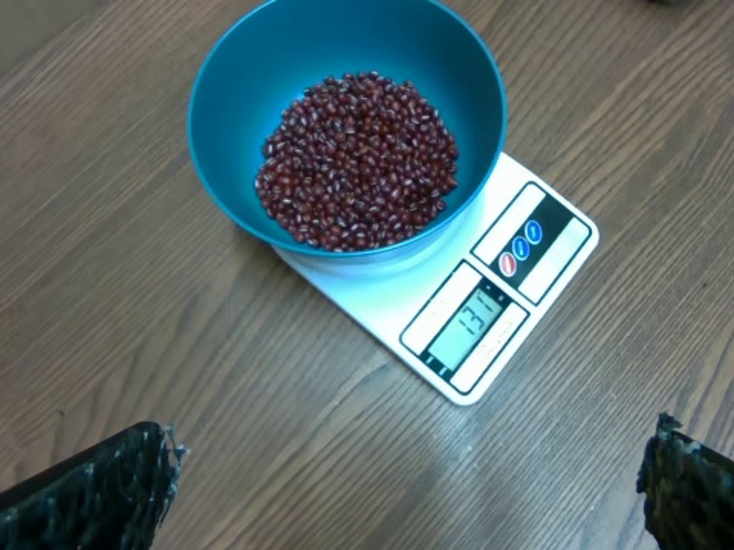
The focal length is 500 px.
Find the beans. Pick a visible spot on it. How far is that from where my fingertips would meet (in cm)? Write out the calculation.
Where the fingertips would meet: at (409, 452), depth: about 9.5 cm
Beans: at (358, 159), depth: about 30.4 cm
Forward = object depth - fingertip depth = 30.4 - 9.5 = 20.9 cm
Right of the fingertips: about -3.3 cm
Down from the fingertips: about -10.5 cm
Total distance = sqrt(forward^2 + right^2 + down^2) = sqrt(20.9^2 + (-3.3)^2 + (-10.5)^2) = 23.6 cm
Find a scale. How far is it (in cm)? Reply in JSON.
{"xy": [496, 307], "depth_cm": 31.4}
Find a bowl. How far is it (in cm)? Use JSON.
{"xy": [230, 92], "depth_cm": 28.5}
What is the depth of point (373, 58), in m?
0.322
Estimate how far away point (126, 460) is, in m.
0.082
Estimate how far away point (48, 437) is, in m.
0.309
